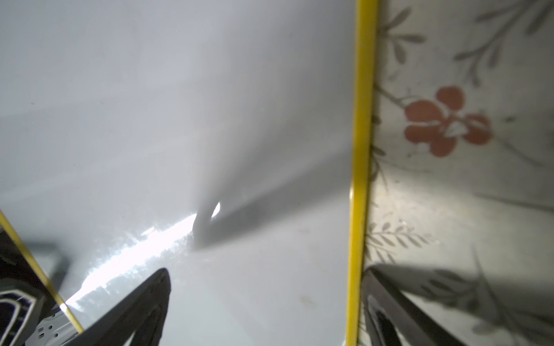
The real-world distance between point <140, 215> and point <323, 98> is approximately 110 millimeters.
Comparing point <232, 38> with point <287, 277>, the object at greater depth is point <287, 277>.
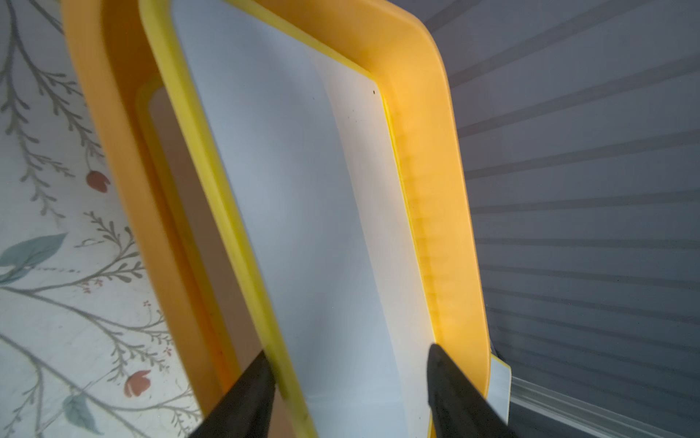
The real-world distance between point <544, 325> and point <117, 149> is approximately 559 millimeters.
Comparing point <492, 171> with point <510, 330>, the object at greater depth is point <510, 330>.
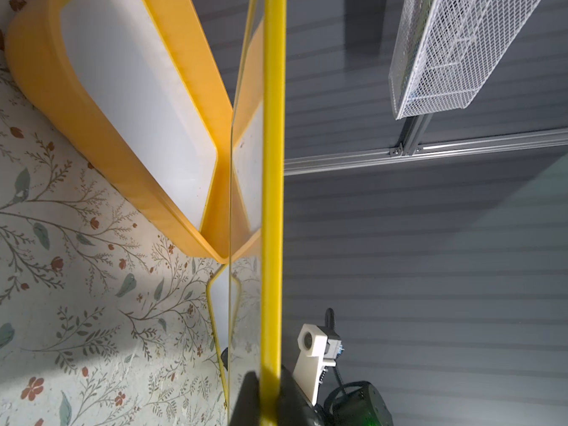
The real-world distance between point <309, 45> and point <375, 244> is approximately 545 millimeters.
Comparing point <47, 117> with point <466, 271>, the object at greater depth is point <466, 271>.
